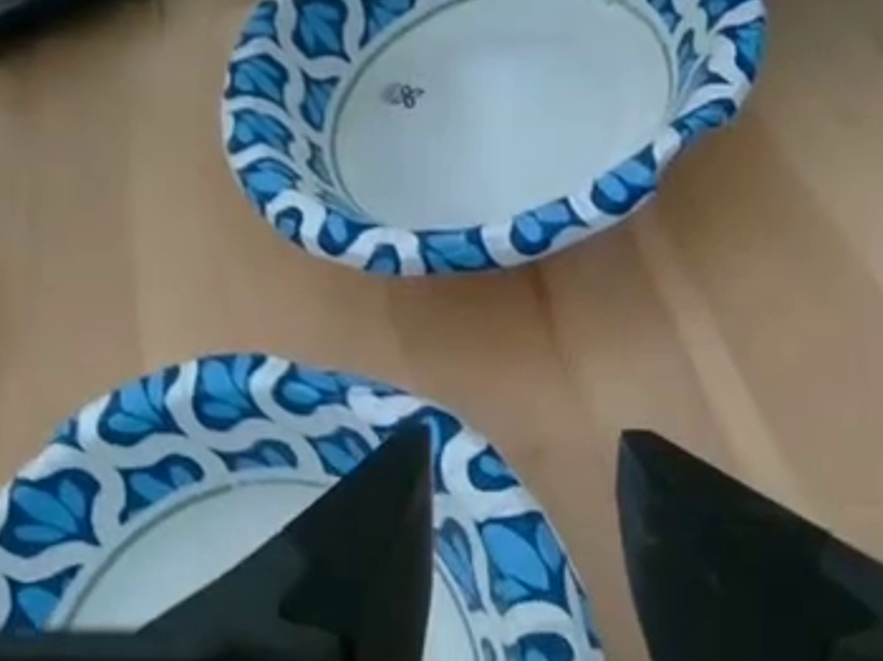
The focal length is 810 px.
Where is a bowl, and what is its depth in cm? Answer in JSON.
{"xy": [498, 46], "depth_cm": 33.2}
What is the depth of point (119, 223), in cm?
34.1
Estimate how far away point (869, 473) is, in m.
0.218
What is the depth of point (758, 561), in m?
0.070
